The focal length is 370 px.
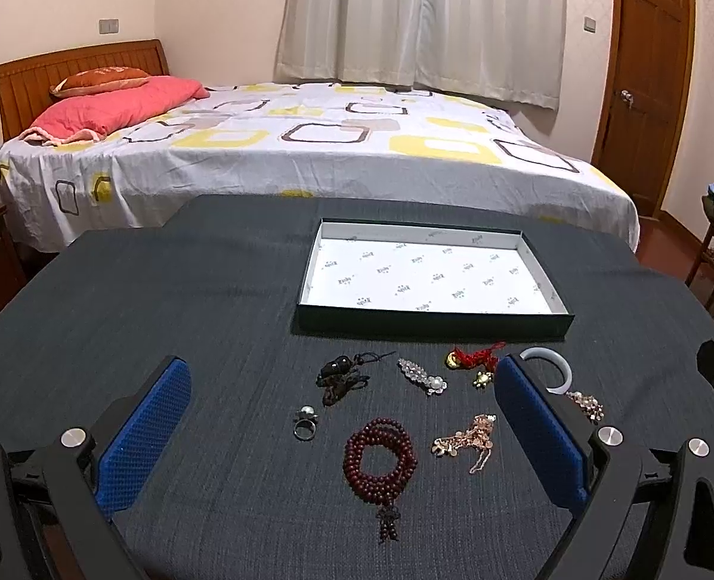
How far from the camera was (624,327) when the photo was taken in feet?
1.36

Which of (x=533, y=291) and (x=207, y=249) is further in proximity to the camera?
(x=207, y=249)

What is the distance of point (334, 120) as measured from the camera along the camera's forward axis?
41.41 inches

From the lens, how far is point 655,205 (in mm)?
2064

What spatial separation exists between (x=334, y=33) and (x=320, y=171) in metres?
1.47

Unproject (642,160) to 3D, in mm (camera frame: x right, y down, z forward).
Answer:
(2010, -837, 1874)

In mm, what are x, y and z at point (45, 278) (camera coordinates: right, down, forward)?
(-492, -4, 428)

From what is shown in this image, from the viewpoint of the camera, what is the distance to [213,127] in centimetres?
94.7

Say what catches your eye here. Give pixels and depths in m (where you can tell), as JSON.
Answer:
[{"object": "pearl clip", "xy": [420, 375], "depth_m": 0.349}, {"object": "rose-gold chain", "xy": [469, 440]}, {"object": "empty white-lined tray", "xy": [310, 282]}, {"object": "ring", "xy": [305, 422]}, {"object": "red-and-gold charm", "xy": [473, 359], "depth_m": 0.366}, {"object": "dark red bead bracelet", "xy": [380, 458]}]

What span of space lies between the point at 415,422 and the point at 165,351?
26.6cm

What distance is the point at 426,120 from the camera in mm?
1098

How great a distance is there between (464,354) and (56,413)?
0.43 m

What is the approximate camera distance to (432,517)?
0.790 feet

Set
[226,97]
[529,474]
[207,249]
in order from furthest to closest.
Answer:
[226,97] > [207,249] > [529,474]

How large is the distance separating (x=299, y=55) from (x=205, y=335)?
1.91 meters

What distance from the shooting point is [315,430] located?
0.990ft

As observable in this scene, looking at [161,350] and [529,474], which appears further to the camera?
[161,350]

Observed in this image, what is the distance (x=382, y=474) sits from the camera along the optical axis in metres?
0.27
